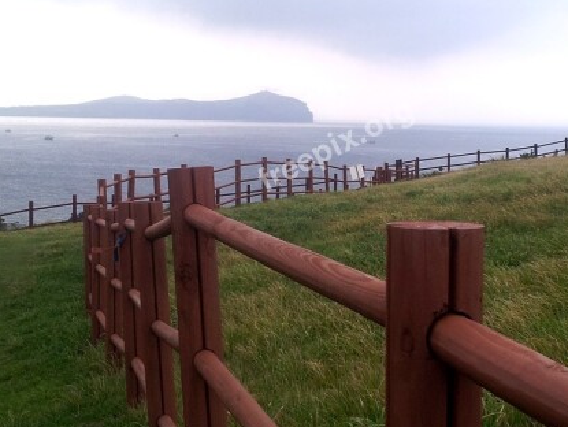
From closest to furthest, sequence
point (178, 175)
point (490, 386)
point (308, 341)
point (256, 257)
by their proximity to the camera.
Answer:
point (490, 386) → point (256, 257) → point (178, 175) → point (308, 341)

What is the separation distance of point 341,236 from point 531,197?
2.76 m

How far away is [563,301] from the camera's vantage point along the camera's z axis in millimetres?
5249

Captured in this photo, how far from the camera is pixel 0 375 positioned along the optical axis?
6787 mm

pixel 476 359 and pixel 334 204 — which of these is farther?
pixel 334 204

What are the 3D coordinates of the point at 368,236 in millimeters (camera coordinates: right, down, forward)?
(1114, 297, 9929)

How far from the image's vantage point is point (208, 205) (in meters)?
2.80

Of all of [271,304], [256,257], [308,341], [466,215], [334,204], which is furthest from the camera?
[334,204]

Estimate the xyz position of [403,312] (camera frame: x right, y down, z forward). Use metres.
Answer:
(0.19, 0.16, 1.22)

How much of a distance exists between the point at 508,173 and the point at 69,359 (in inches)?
495

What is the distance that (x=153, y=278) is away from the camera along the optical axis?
12.7ft

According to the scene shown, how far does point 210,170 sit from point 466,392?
5.75 ft

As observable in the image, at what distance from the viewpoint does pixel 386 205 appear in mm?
13377

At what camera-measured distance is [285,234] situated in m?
11.7

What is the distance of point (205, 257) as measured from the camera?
270 centimetres

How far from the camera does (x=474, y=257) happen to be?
118 cm

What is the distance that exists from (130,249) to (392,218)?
6431 millimetres

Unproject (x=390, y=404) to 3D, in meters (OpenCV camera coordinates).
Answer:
(0.18, 0.32, 1.30)

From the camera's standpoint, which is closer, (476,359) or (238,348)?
(476,359)

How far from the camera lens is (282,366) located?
5.18 metres

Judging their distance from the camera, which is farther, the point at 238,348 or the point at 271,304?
the point at 271,304

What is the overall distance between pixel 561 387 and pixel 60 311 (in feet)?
28.3

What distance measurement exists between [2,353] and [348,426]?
4.74 meters
